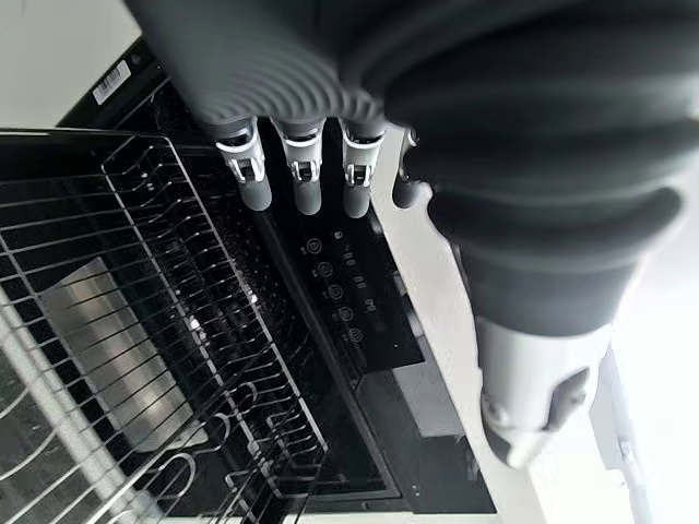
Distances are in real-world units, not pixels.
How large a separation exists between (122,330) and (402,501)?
40.4 cm

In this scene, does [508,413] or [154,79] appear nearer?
[508,413]

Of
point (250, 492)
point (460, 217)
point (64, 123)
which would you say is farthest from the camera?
point (250, 492)

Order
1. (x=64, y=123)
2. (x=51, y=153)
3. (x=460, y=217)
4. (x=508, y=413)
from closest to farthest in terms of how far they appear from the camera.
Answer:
1. (x=460, y=217)
2. (x=508, y=413)
3. (x=51, y=153)
4. (x=64, y=123)

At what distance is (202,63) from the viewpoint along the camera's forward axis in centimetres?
6.6

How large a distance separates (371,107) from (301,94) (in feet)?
0.05

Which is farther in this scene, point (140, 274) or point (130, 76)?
point (140, 274)

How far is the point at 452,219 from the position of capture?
0.199ft

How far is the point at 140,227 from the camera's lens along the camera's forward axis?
0.38 m

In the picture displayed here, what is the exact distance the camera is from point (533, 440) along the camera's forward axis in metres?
0.09

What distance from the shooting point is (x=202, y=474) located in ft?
1.57

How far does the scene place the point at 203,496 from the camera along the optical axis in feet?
1.63

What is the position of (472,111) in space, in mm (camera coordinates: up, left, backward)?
(24, -16, -48)

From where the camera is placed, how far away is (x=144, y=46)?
0.30 m

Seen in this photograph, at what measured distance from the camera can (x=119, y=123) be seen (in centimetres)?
33.9

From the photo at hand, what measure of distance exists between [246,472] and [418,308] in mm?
360

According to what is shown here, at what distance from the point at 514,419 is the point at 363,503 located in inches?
16.45

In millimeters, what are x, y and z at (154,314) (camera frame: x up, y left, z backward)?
(-42, 248, -413)

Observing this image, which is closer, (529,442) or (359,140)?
(529,442)

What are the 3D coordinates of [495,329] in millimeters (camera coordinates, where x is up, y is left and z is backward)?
(-10, -28, -71)

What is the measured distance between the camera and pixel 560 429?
0.09 meters

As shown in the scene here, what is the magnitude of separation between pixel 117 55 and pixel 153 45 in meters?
0.35

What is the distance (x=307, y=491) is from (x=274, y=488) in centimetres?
4.5
